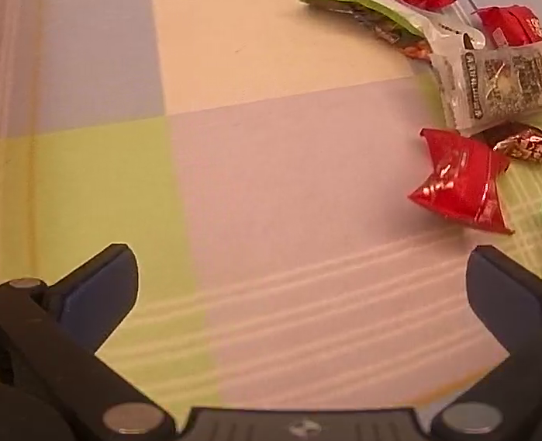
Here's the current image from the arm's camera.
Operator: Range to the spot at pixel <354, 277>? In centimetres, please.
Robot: 26 centimetres.
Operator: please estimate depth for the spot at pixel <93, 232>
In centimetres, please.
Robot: Somewhere near 26 centimetres.
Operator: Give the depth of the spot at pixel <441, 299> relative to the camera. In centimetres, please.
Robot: Looks like 26 centimetres.
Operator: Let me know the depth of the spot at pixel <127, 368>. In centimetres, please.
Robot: That's 23 centimetres.
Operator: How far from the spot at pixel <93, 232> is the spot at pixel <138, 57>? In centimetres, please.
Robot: That's roughly 11 centimetres.
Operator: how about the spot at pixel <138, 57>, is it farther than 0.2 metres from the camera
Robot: Yep.
